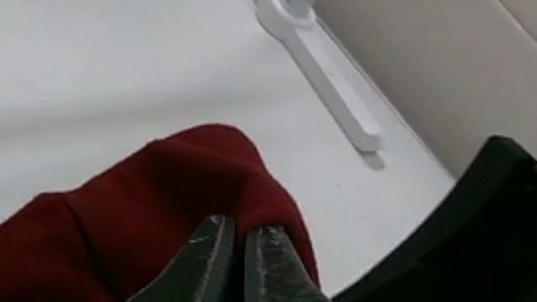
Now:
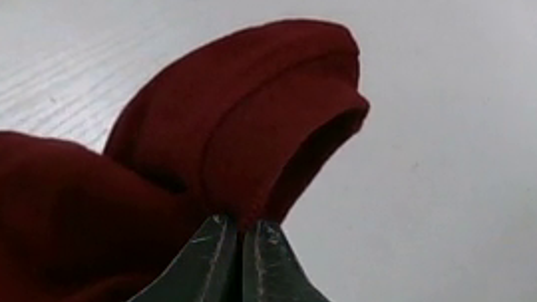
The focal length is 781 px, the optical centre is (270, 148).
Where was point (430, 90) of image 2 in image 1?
out of view
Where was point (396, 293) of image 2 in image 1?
out of view
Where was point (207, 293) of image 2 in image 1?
on the gripper
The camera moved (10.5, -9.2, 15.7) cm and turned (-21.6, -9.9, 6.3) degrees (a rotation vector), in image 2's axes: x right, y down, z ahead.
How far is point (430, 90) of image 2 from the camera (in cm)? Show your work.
Same point in image 1: out of view, so can't triangulate
Depth ≈ 43.2 cm
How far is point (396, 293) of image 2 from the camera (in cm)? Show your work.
Same point in image 1: out of view, so can't triangulate
Depth ≈ 36.9 cm
